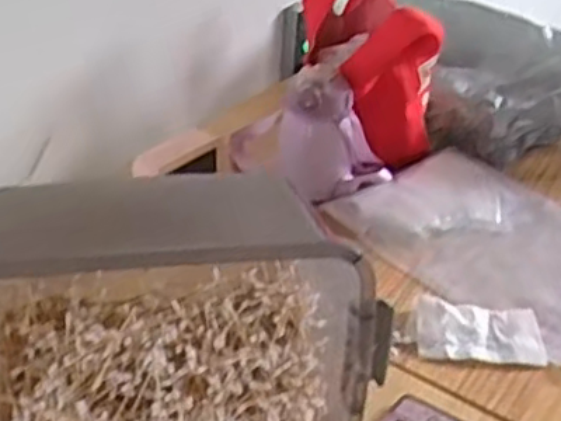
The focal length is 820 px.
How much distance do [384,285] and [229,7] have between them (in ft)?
1.919

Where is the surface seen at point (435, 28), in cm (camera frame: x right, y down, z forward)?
(21.0, -24.6, 114.2)

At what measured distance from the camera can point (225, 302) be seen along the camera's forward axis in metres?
0.776

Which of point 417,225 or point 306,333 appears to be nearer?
point 306,333

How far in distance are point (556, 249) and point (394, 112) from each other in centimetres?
29.9

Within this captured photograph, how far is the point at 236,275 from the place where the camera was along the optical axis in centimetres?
82.4

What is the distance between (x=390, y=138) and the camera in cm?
122.5

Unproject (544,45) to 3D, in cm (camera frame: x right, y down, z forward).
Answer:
(44.1, -27.3, 140.8)

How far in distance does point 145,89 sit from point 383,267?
48.9 centimetres

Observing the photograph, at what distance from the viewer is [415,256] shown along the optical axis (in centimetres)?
106.4

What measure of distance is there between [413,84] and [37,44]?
1.755 feet

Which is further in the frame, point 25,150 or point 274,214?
point 25,150

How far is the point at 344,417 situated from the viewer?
0.760 meters

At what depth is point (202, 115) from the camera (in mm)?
1385

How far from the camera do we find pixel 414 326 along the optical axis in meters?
0.934

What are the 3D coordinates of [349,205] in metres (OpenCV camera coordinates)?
(0.096, -0.006, 1.147)

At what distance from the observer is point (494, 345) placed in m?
0.922

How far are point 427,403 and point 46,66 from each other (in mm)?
702

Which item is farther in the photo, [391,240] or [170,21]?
[170,21]

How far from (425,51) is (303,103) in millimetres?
201

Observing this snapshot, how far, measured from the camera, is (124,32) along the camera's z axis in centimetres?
121.8

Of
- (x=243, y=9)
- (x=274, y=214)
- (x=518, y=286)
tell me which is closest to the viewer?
(x=274, y=214)

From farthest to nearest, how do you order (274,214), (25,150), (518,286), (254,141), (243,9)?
(243,9)
(254,141)
(25,150)
(518,286)
(274,214)
